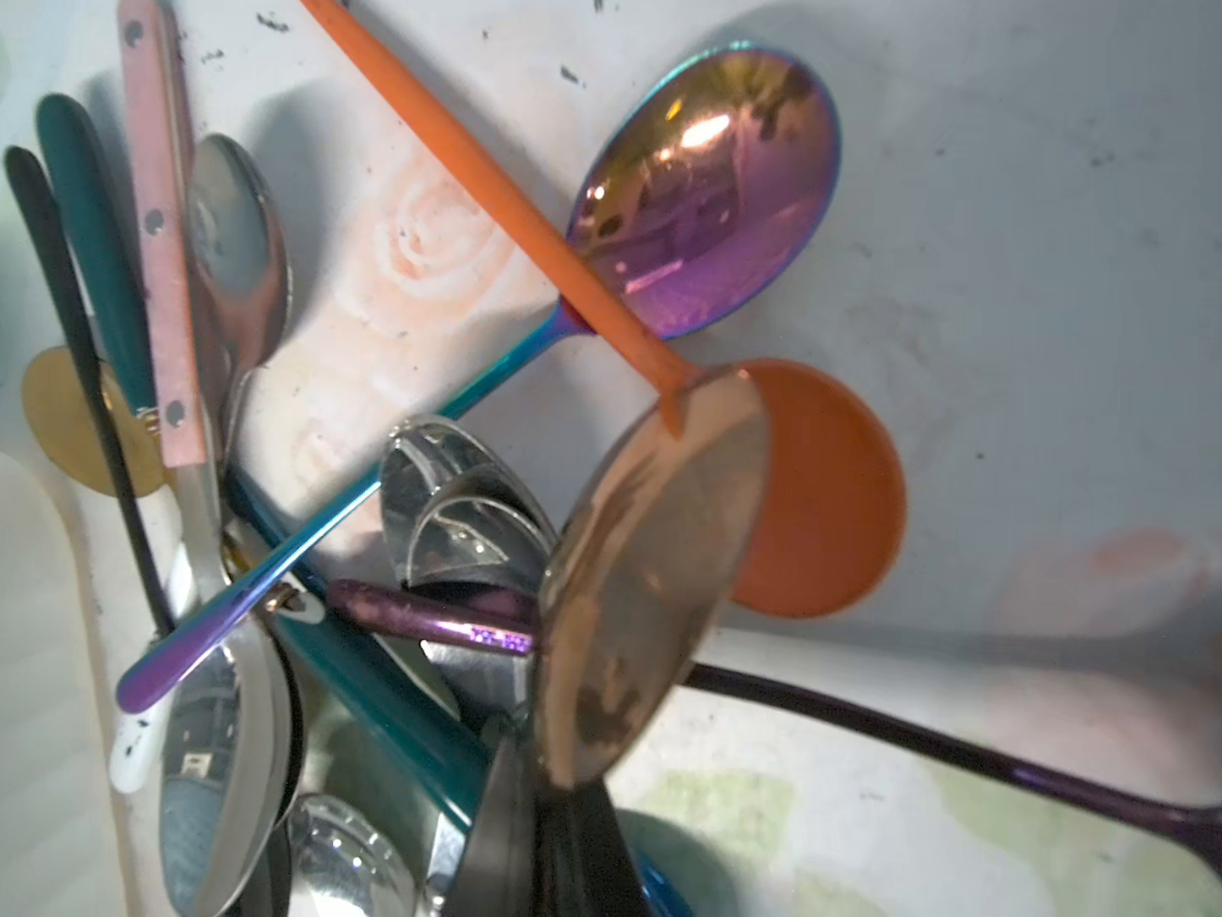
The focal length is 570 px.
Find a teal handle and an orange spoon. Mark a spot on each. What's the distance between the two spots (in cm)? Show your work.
Teal handle: at (68, 140), depth ~ 15.3 cm
Orange spoon: at (829, 534), depth ~ 9.9 cm
Difference across the image ~ 19.8 cm
Depth difference = 15.3 - 9.9 = 5.4 cm
Total distance = sqrt(difference across the image**2 + depth difference**2) = sqrt(19.8**2 + 5.4**2) = 20.5 cm
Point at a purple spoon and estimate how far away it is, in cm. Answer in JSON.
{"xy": [711, 182], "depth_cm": 9.6}
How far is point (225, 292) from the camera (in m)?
0.135
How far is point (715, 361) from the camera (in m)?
0.114
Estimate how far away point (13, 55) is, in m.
0.175
